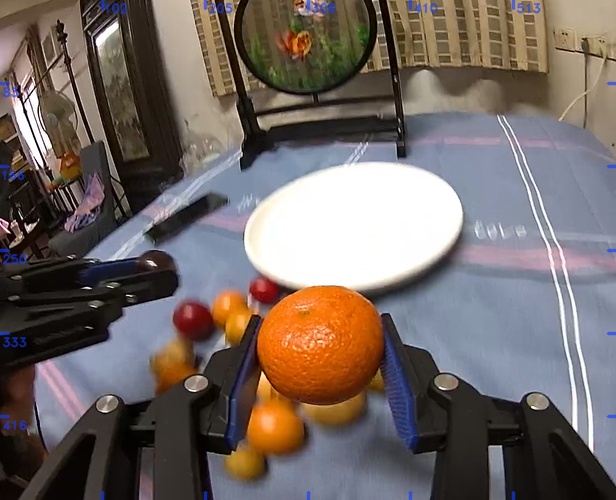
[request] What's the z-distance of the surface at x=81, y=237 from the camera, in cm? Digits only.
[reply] 160.7
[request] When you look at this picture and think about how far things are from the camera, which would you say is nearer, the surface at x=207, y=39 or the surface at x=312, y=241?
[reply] surface at x=312, y=241
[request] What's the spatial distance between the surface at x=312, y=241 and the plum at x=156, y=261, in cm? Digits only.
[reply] 21.6
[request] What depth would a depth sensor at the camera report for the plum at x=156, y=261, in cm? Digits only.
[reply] 19.3
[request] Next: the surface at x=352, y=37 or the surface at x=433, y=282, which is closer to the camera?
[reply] surface at x=433, y=282
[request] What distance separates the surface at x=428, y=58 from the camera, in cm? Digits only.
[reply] 93.2
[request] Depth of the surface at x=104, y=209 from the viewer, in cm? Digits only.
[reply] 178.6
